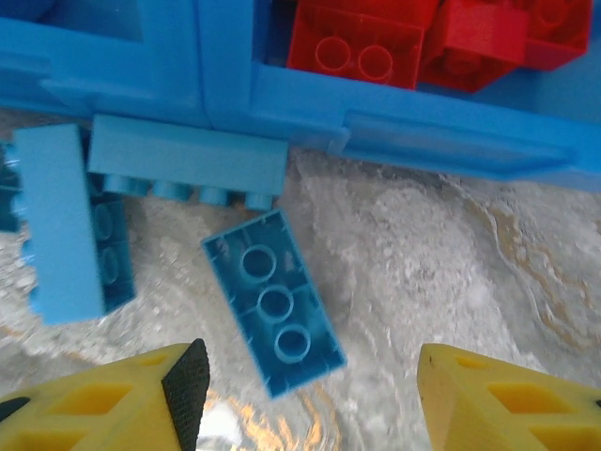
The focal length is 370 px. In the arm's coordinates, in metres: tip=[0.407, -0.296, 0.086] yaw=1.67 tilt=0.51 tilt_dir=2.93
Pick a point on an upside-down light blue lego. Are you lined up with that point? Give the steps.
Upside-down light blue lego: at (272, 315)
Spot straight below the gripper: (290, 327)
Error right in the image ≈ -0.007 m
Error up in the image ≈ 0.005 m
Image right, in the arm's axes = (cos(yaw), sin(yaw)) = (cos(1.67), sin(1.67)) = (-0.099, 0.995)
Image up, in the arm's axes = (-sin(yaw), cos(yaw)) = (-0.995, -0.099)
Move = error right · image right + error up · image up = -0.007 · (-0.099, 0.995) + 0.005 · (-0.995, -0.099) = (-0.004, -0.007) m
Goal = tip + move = (0.407, -0.296) + (-0.004, -0.007) = (0.403, -0.303) m
Length of the move = √((-0.004)² + (-0.007)²) = 0.008 m
Lined up (within 0.02 m)? 0.008 < 0.02, so yes
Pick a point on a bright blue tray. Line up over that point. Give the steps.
Bright blue tray: at (225, 85)
Spot straight below the gripper: (290, 327)
Error right in the image ≈ -0.021 m
Error up in the image ≈ 0.071 m
Image right, in the arm's axes = (cos(yaw), sin(yaw)) = (cos(1.67), sin(1.67)) = (-0.099, 0.995)
Image up, in the arm's axes = (-sin(yaw), cos(yaw)) = (-0.995, -0.099)
Move = error right · image right + error up · image up = -0.021 · (-0.099, 0.995) + 0.071 · (-0.995, -0.099) = (-0.069, -0.028) m
Goal = tip + move = (0.407, -0.296) + (-0.069, -0.028) = (0.338, -0.324) m
Length of the move = √((-0.069)² + (-0.028)²) = 0.074 m
Lined up before the move (within 0.02 m)? 0.074 ≥ 0.02, so no
